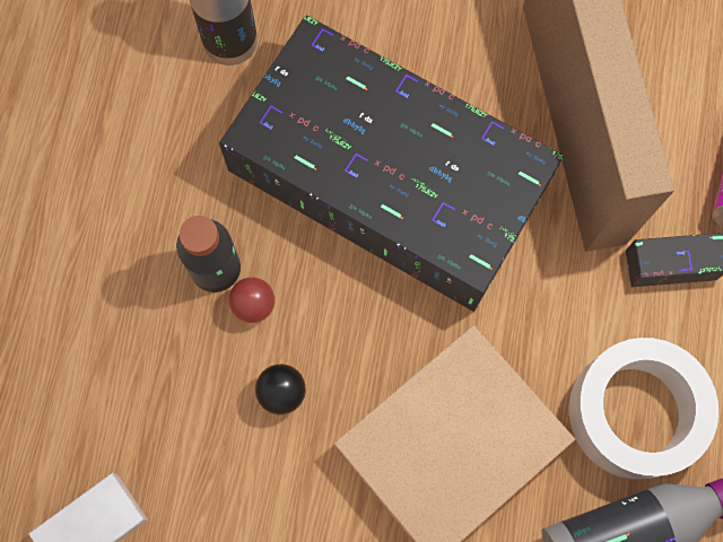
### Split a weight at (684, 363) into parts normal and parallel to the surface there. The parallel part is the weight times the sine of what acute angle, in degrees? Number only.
0

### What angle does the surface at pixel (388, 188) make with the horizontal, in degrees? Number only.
0

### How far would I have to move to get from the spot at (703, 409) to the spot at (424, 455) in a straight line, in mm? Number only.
230

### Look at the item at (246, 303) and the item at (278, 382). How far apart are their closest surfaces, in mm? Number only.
41

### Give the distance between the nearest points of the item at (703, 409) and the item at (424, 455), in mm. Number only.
7

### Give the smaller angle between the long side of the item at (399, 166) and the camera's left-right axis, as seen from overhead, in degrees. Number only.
31

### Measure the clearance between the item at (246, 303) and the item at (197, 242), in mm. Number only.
7

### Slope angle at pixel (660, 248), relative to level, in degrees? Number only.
0

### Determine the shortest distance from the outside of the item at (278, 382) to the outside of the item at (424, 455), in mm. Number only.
43

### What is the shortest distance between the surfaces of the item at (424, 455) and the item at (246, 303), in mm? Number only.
121

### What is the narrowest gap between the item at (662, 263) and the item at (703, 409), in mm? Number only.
55

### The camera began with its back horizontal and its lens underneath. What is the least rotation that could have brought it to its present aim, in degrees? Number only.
15

